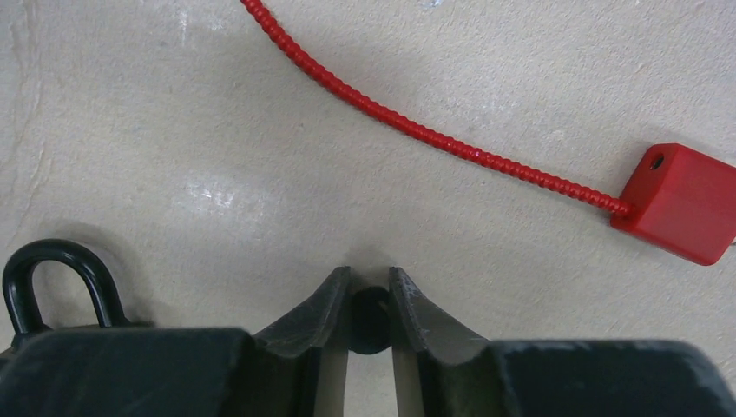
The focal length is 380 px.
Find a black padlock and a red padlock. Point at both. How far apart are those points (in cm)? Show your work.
Black padlock: pixel (62, 251), depth ≈ 13.6 cm
Red padlock: pixel (680, 187), depth ≈ 12.3 cm
Offset across the image ≈ 21.7 cm
Depth offset = 13.6 − 12.3 = 1.3 cm
Distance = √(offset across the image² + depth offset²) = √(21.7² + 1.3²) = 21.7 cm
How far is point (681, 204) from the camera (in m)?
0.124
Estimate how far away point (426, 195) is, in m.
0.143
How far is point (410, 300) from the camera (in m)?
0.104
